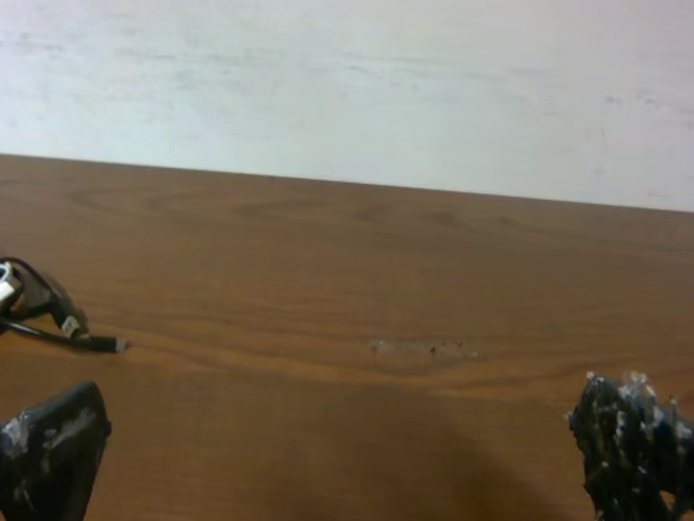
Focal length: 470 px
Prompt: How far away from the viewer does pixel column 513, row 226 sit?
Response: 54.5 centimeters.

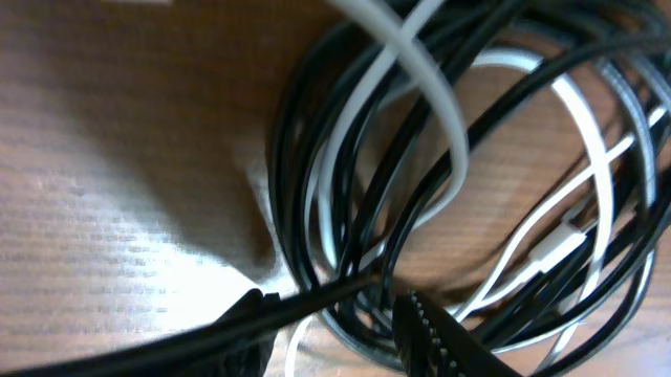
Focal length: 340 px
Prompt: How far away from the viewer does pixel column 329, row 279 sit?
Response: 10.7 centimeters.

